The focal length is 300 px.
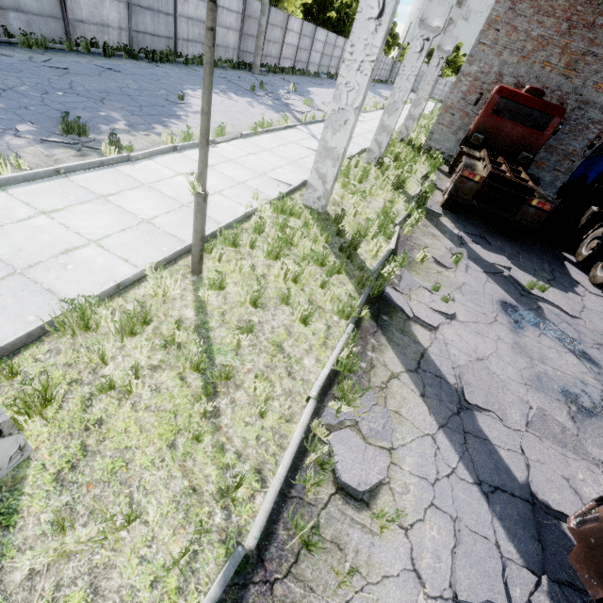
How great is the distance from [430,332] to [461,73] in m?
16.8

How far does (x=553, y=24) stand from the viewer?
1324 cm

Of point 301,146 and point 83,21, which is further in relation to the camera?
point 83,21

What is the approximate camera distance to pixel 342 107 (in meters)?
6.17

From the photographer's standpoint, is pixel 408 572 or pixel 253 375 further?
pixel 253 375

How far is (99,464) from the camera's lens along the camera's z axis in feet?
8.50

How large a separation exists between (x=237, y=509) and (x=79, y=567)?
1.13 m

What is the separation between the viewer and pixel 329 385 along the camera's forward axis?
383cm

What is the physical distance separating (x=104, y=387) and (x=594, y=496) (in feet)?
18.8

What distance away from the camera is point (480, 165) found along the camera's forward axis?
10438 mm

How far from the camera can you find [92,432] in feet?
9.02

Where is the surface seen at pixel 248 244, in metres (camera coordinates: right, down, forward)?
(-0.97, -1.04, 5.51)

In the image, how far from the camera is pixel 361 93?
5910mm

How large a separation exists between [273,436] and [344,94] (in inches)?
250

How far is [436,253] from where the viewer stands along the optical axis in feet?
25.0

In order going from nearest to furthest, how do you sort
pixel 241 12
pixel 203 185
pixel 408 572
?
pixel 408 572 → pixel 203 185 → pixel 241 12

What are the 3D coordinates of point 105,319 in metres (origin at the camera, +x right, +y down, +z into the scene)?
(-2.17, 0.20, 3.34)

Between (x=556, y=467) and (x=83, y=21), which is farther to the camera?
(x=83, y=21)

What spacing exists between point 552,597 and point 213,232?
612 centimetres

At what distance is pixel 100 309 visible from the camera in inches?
134

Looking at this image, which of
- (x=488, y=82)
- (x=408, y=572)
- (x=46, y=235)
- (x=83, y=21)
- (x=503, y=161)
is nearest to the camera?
(x=408, y=572)

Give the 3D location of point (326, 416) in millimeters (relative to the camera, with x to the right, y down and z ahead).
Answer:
(289, 1337, 3492)

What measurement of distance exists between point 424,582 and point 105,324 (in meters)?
4.13
